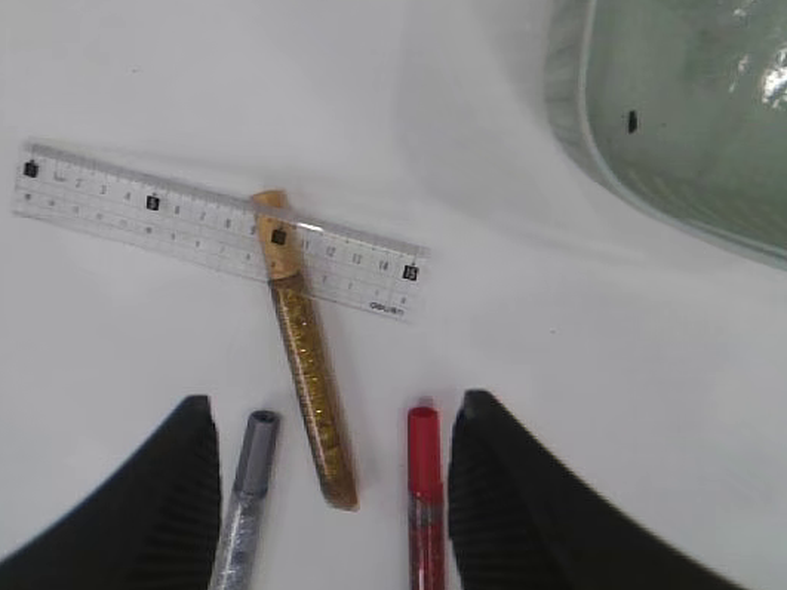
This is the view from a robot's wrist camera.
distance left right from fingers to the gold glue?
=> 0.007 metres to the left
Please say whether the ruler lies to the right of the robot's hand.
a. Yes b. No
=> b. No
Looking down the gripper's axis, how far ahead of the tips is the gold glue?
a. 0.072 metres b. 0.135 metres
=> b. 0.135 metres
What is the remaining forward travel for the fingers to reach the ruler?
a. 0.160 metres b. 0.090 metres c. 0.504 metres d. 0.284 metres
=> a. 0.160 metres
